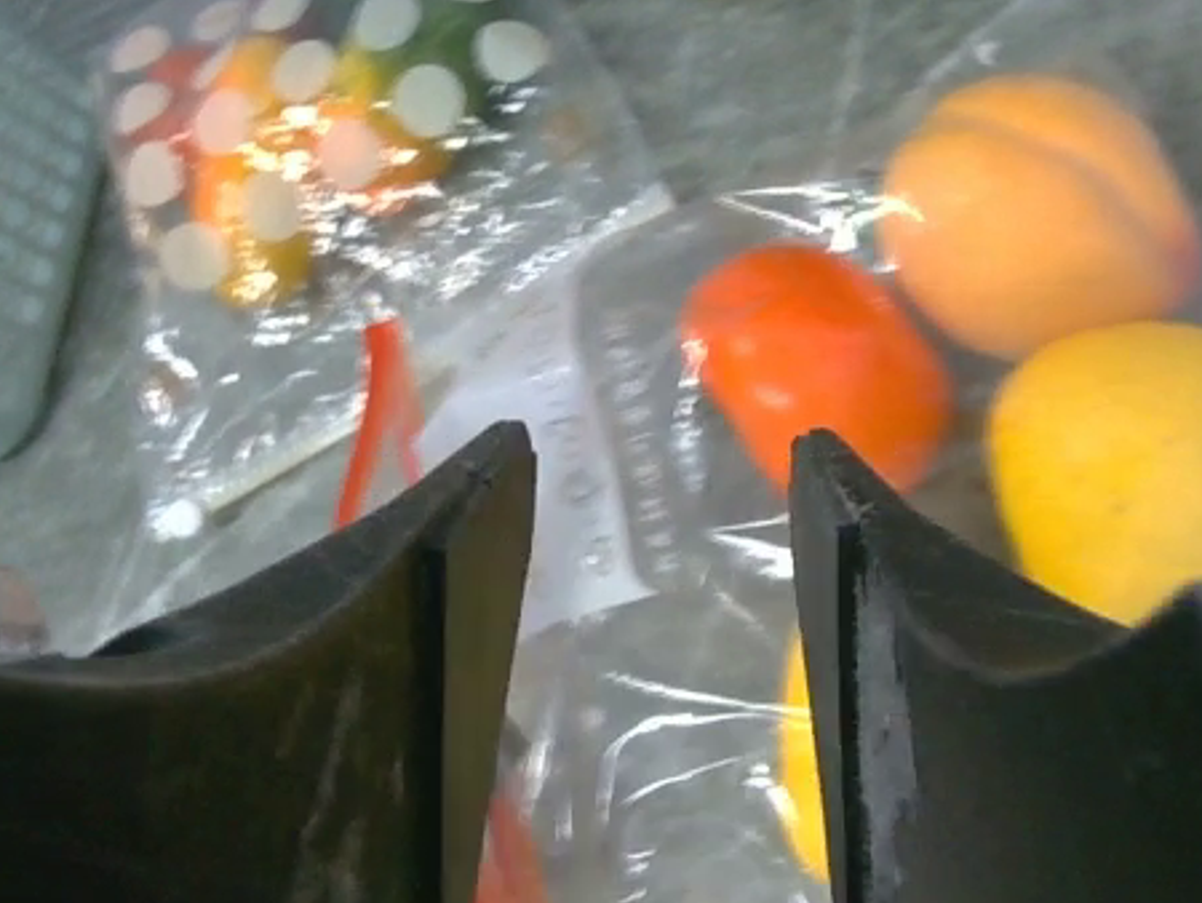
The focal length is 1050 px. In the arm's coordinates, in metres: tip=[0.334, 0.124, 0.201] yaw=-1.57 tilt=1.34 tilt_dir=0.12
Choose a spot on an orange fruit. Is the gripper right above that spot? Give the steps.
Orange fruit: at (1035, 223)
Spot straight below the gripper: (983, 622)
Gap right in the picture: about 0.039 m
Gap up in the picture: about 0.086 m
Picture right, in the arm's axes = (cos(yaw), sin(yaw)) = (cos(-1.57), sin(-1.57)) = (0.001, -1.000)
Picture up, in the arm's axes = (-sin(yaw), cos(yaw)) = (1.000, 0.001)
Move = gap right * picture right + gap up * picture up = 0.039 * (0.001, -1.000) + 0.086 * (1.000, 0.001) = (0.086, -0.039) m
Goal = tip + move = (0.334, 0.124) + (0.086, -0.039) = (0.420, 0.085) m
Distance to move = sqrt(0.086^2 + (-0.039)^2) = 0.094 m
Lined up (within 0.02 m)? 0.094 >= 0.02, so no
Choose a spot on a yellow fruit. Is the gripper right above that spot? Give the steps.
Yellow fruit: at (1157, 463)
Spot straight below the gripper: (983, 622)
Gap right in the picture: about 0.058 m
Gap up in the picture: about 0.019 m
Picture right, in the arm's axes = (cos(yaw), sin(yaw)) = (cos(-1.57), sin(-1.57)) = (0.001, -1.000)
Picture up, in the arm's axes = (-sin(yaw), cos(yaw)) = (1.000, 0.001)
Move = gap right * picture right + gap up * picture up = 0.058 * (0.001, -1.000) + 0.019 * (1.000, 0.001) = (0.019, -0.058) m
Goal = tip + move = (0.334, 0.124) + (0.019, -0.058) = (0.353, 0.066) m
Distance to move = sqrt(0.019^2 + (-0.058)^2) = 0.061 m
Lined up (within 0.02 m)? 0.061 >= 0.02, so no
